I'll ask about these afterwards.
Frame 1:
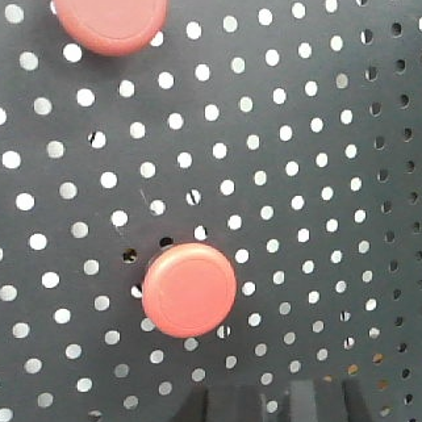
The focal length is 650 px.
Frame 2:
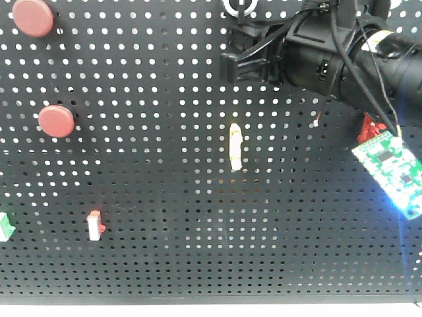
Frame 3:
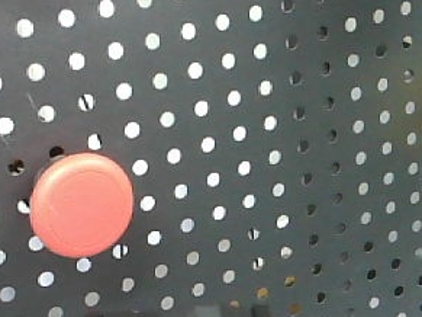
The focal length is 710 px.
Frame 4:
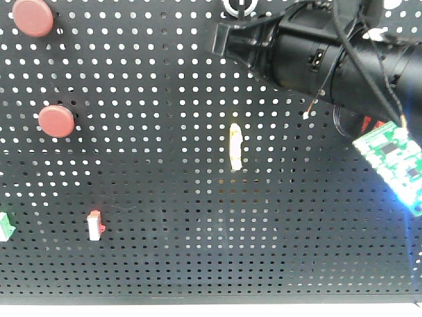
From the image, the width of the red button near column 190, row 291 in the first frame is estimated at 38 mm.
